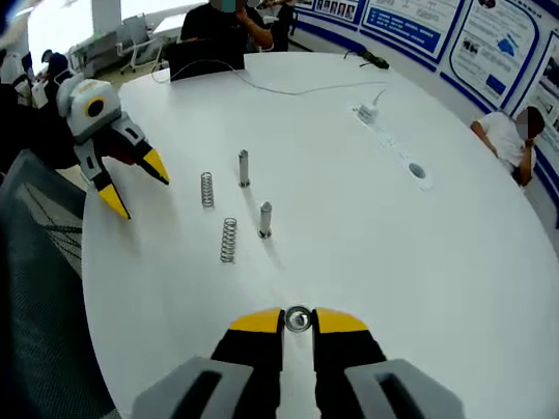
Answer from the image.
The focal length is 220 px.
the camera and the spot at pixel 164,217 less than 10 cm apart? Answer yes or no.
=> No
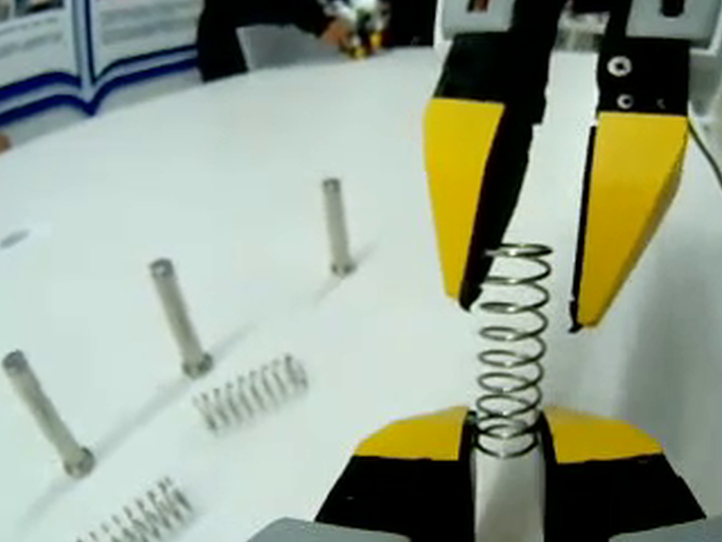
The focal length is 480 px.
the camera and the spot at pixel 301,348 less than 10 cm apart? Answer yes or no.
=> No
